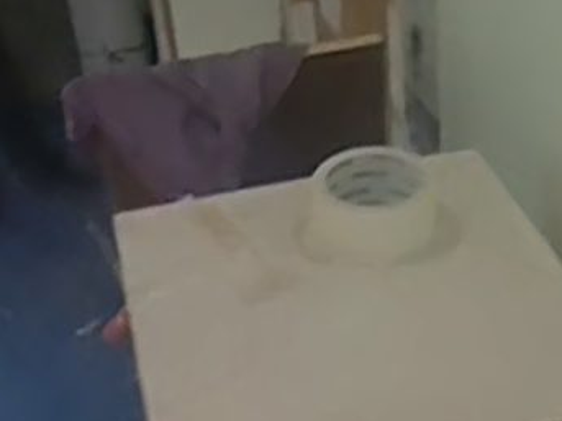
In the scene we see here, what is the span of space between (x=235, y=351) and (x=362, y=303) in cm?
10.7

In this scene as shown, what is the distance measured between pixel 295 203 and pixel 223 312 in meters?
0.133

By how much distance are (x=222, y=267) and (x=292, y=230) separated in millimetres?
68

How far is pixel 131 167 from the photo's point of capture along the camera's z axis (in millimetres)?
1118

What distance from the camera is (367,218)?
0.851m

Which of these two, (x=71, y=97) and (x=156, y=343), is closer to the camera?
(x=156, y=343)

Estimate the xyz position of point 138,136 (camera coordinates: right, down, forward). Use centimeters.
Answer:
(-15.0, -7.8, 111.8)

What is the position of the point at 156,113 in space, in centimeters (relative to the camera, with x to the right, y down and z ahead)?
(-13.1, -10.2, 111.8)

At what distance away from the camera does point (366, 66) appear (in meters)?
1.382

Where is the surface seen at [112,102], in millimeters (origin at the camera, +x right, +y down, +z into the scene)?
(-181, -116, 1137)

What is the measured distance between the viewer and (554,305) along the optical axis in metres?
0.786

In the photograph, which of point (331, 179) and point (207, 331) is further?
point (331, 179)

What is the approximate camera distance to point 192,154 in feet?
3.608

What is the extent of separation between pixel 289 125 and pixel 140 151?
0.317 m

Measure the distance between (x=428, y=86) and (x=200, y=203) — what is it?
0.468 m

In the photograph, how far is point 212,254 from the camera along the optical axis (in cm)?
84.6

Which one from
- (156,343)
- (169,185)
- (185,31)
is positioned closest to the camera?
(156,343)

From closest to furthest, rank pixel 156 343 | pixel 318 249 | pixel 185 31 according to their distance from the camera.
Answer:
pixel 156 343 < pixel 318 249 < pixel 185 31

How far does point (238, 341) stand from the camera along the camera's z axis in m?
0.763

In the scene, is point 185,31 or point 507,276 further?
point 185,31

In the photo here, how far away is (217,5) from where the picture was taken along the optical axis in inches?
89.34

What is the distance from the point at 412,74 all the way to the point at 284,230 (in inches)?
20.98

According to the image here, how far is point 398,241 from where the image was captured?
83.6cm
